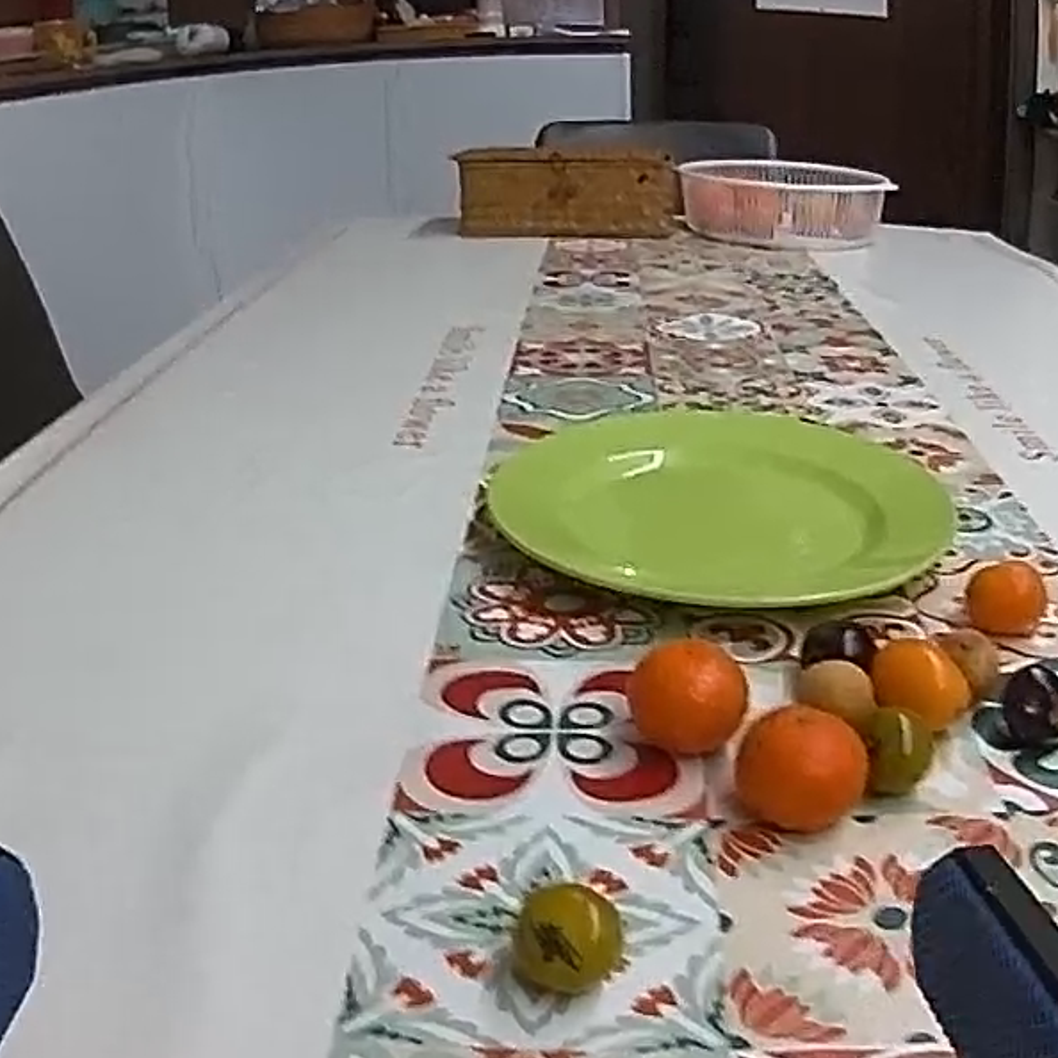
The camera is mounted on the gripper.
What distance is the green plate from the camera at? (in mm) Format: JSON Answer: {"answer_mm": 524}
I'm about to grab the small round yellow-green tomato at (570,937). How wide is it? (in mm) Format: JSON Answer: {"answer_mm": 28}
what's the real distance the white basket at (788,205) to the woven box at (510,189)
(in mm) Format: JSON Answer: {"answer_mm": 328}
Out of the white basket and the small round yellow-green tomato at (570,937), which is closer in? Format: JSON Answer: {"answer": "small round yellow-green tomato"}
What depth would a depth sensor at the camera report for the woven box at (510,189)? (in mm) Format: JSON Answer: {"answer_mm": 1252}
